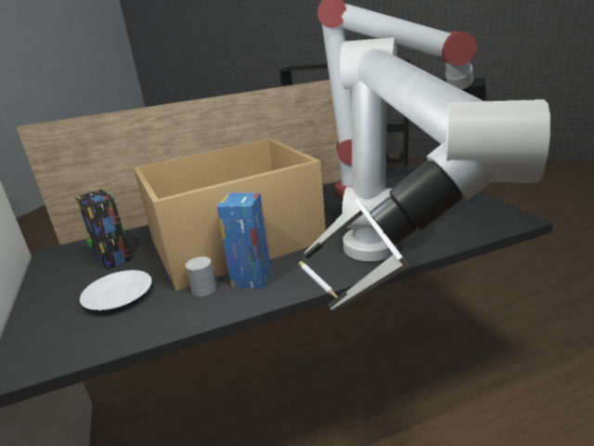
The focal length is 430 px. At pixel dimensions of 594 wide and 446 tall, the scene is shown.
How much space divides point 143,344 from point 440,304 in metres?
1.367

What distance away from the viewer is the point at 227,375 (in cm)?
157.6

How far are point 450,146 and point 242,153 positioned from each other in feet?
2.688

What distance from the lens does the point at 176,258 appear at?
0.957m

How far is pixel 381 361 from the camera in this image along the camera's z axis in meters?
1.569

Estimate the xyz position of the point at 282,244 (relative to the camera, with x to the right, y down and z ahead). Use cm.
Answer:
(-3.6, 5.5, 107.4)

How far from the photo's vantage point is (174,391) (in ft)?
5.023

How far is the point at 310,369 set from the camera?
1568 mm

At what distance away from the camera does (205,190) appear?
931 mm

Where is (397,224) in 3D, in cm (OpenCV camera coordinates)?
(12.7, 0.2, 54.2)

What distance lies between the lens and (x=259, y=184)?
3.234ft

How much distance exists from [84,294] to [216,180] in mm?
463

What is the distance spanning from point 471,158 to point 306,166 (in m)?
0.552

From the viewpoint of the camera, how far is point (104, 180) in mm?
1584

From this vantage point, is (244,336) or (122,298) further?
(244,336)

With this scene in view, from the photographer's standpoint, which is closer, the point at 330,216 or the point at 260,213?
the point at 260,213

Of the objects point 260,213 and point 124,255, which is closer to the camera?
point 260,213

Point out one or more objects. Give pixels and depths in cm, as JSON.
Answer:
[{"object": "box", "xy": [104, 228], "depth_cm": 106.5}, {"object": "cylinder", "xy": [200, 276], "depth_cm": 93.2}, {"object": "plate", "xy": [115, 290], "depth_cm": 100.1}]
